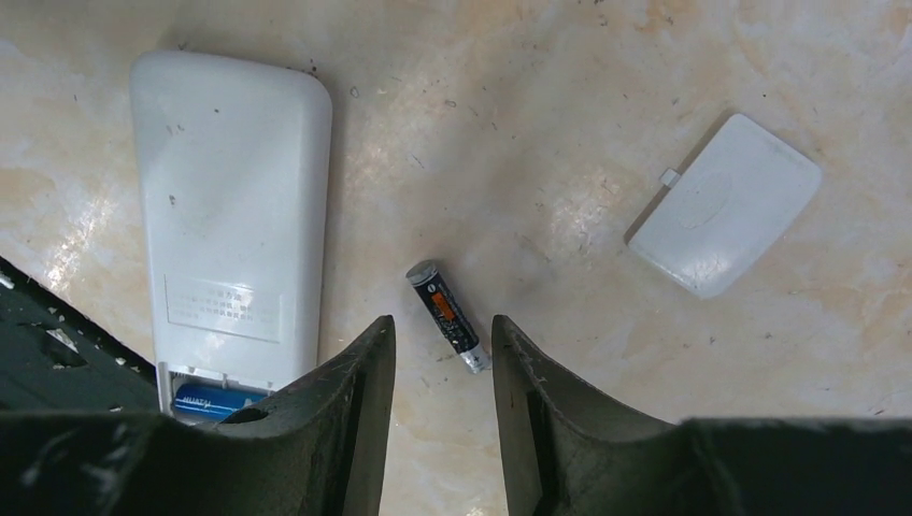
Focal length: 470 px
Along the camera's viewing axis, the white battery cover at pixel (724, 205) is 14 cm out.
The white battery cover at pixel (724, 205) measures 5 cm across.
